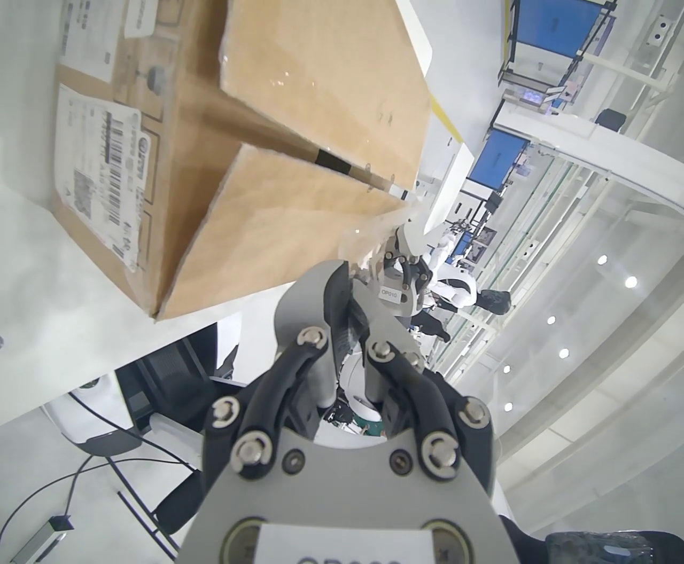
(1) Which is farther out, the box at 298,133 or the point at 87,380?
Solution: point at 87,380
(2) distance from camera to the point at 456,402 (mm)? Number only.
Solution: 73
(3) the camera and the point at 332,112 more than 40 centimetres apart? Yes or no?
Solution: no
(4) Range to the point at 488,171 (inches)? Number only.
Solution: 225.3
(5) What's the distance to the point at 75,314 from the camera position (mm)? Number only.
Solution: 245
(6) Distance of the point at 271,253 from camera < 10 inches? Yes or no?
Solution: yes
